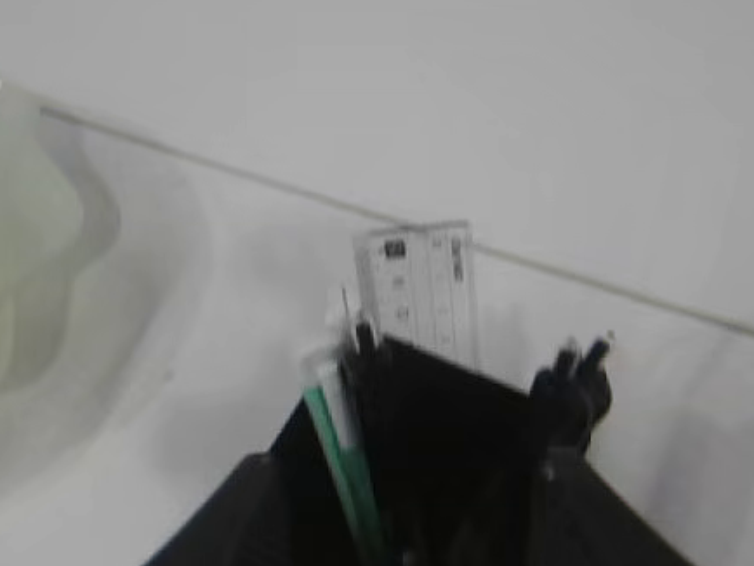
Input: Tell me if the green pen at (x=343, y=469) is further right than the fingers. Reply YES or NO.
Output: NO
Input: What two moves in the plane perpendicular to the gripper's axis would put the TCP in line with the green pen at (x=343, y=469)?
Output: 0.015 meters to the left and 0.070 meters down
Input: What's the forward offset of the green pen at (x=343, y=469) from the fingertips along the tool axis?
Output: approx. 0.098 meters
